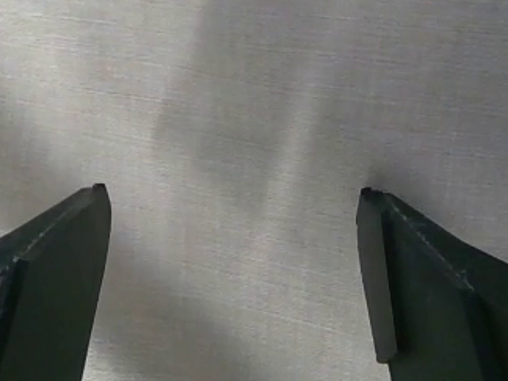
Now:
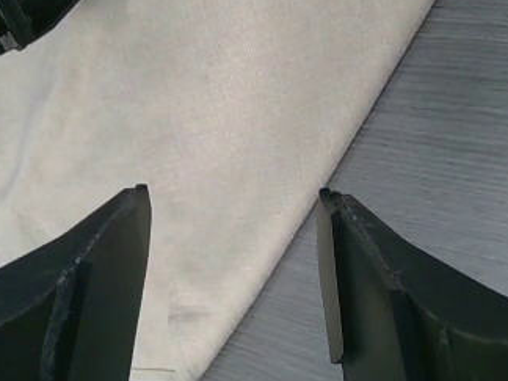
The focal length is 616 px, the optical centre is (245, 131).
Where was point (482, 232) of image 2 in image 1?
out of view
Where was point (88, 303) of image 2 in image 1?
on the gripper
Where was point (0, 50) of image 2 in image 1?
out of view
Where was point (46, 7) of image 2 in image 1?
out of view
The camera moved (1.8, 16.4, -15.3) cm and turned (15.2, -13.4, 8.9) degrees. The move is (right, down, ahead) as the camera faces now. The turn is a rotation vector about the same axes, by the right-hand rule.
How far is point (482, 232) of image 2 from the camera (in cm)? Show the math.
In image 1: out of view, so can't triangulate
Depth ~ 28.1 cm
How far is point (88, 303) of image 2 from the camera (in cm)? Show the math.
In image 1: it moves with the camera, so can't triangulate
Depth ~ 9.4 cm
